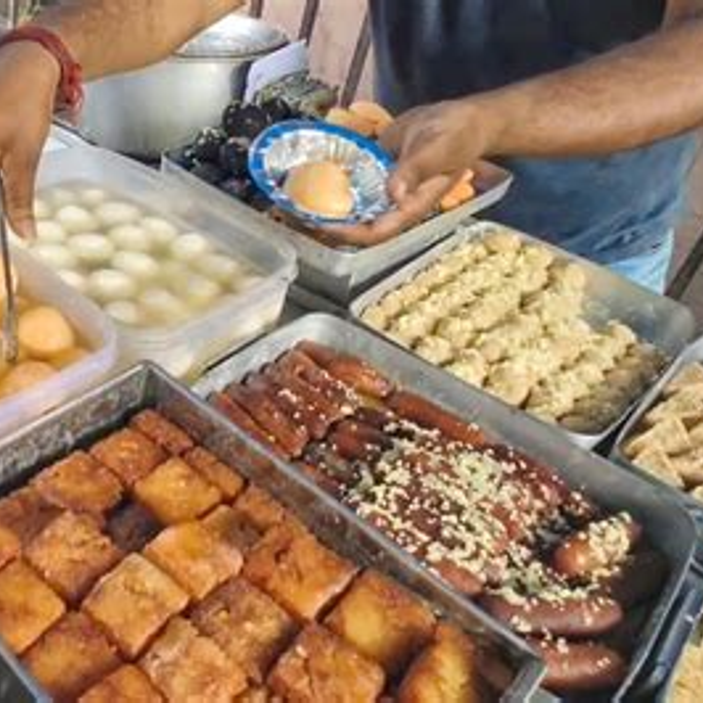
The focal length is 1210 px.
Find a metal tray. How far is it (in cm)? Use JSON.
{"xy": [368, 260], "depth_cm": 110.0}
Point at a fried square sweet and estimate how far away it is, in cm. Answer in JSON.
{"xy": [381, 622], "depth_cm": 78.8}
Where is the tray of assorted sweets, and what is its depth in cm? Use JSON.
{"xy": [532, 326], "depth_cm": 112.1}
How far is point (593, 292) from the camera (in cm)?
118.7
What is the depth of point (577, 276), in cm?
117.8
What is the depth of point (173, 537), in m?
0.816
